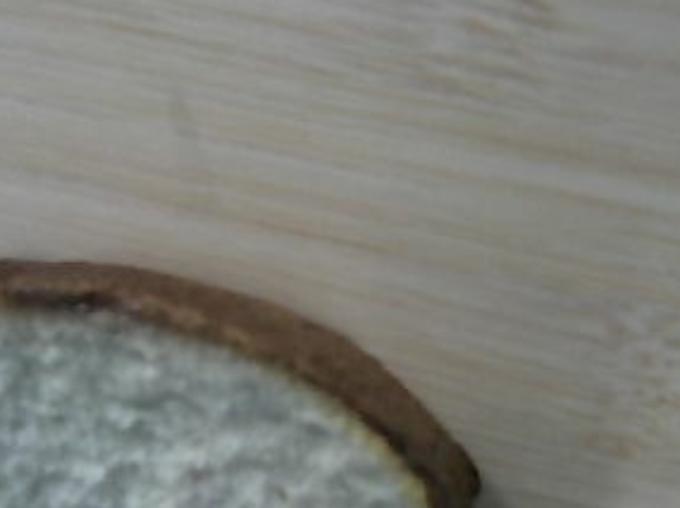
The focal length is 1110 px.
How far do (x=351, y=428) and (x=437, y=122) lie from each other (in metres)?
0.038

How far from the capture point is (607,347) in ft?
0.447

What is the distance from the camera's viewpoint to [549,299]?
0.136 meters

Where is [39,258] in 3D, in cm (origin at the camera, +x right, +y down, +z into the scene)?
(-3.9, 0.0, 14.3)

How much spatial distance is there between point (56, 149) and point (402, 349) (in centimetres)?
5.0

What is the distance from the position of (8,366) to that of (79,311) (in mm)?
11

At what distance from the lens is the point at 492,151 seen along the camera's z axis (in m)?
0.134

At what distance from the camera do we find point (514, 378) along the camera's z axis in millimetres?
138

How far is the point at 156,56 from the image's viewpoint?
0.447ft

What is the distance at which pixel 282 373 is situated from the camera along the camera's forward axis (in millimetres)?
122

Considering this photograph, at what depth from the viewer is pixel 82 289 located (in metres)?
0.124

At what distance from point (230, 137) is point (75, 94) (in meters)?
0.020

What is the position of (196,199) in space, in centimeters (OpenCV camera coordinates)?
(-1.8, -0.7, 13.9)

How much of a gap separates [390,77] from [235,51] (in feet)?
0.061

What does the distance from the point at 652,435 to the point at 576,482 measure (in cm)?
1.1

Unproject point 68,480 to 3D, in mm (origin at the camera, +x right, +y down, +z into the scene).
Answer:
(-32, 26, 126)

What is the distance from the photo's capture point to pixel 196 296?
0.427ft

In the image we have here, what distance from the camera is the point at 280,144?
13.6 cm
